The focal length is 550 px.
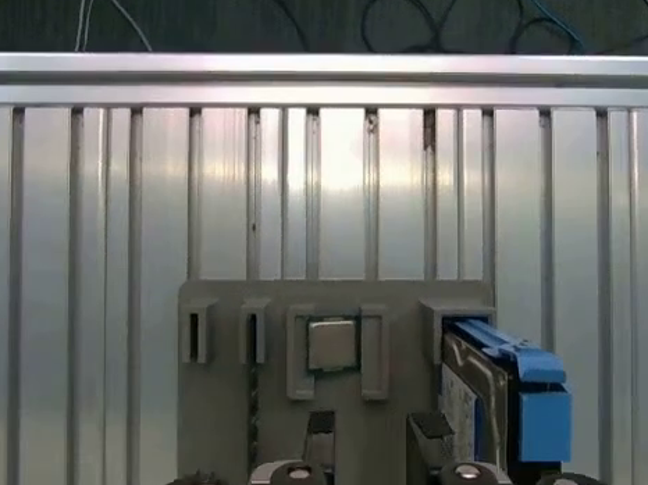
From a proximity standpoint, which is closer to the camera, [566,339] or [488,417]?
[488,417]

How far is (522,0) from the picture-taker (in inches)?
47.44

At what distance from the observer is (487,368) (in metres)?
0.241

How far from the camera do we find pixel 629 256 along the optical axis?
1.223 ft

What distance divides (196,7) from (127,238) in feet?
3.271

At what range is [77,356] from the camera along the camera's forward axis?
0.376 metres

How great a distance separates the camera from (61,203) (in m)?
0.375

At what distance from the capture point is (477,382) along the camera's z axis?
0.836ft

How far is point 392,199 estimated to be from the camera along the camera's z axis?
14.71 inches

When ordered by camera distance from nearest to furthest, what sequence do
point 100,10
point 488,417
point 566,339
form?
point 488,417 → point 566,339 → point 100,10

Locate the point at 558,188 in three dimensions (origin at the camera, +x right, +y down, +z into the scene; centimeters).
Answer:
(16.1, -3.7, 37.3)

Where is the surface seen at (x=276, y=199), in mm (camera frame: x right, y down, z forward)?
(-32, -29, 375)

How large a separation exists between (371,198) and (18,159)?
243 mm

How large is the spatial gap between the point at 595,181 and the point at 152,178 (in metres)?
0.304

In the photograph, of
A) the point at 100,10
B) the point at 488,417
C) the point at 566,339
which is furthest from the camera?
the point at 100,10

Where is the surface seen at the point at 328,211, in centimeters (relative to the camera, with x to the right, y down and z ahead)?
(0.4, -2.1, 37.4)

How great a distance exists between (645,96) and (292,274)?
0.273 m

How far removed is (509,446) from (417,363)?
147 millimetres

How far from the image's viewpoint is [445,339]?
1.072ft

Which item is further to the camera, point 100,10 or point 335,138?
point 100,10

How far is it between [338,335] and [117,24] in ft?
3.681

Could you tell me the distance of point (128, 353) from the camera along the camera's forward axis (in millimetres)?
376

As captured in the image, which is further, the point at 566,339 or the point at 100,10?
the point at 100,10
